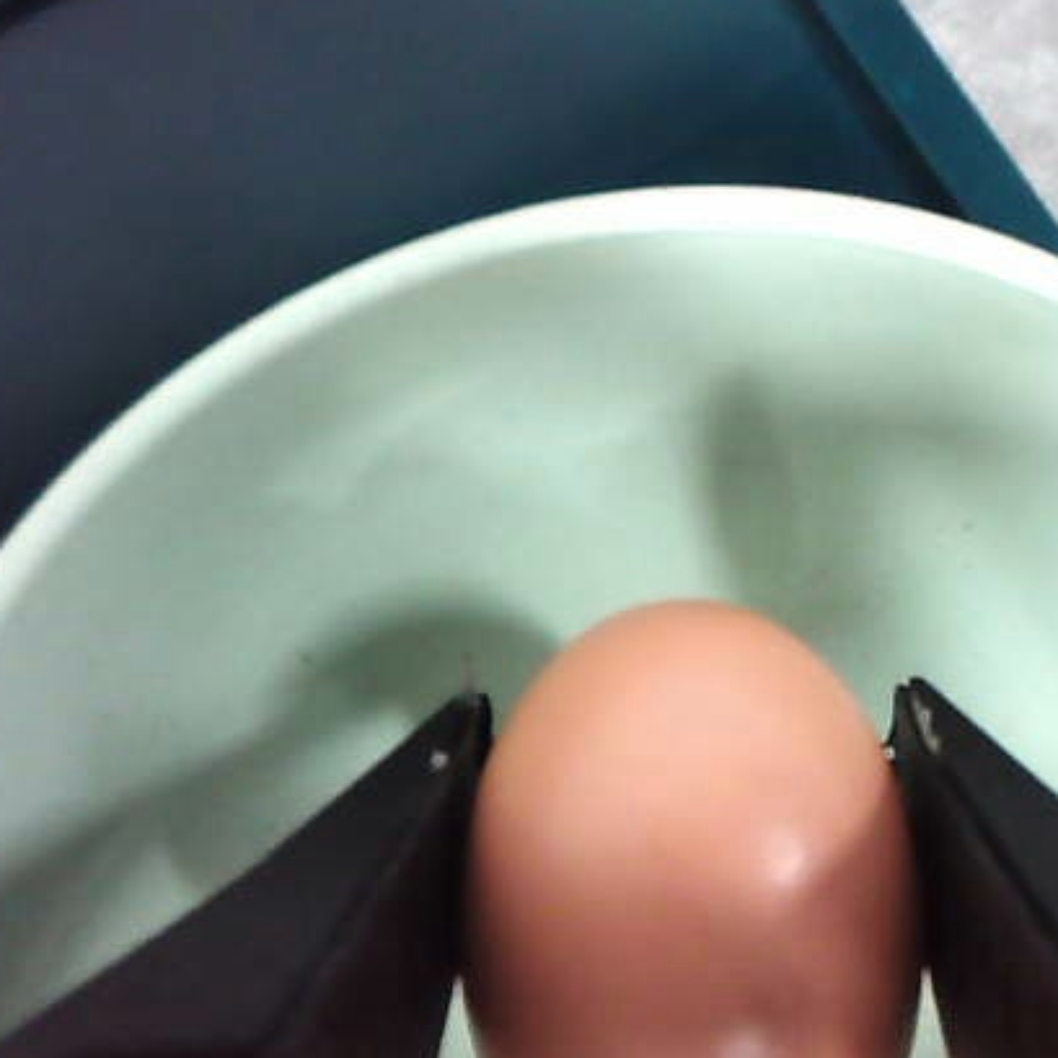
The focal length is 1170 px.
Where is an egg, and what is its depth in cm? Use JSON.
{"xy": [694, 860], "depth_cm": 9.5}
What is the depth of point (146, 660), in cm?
10.8
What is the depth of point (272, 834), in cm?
13.1
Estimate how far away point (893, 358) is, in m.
0.120
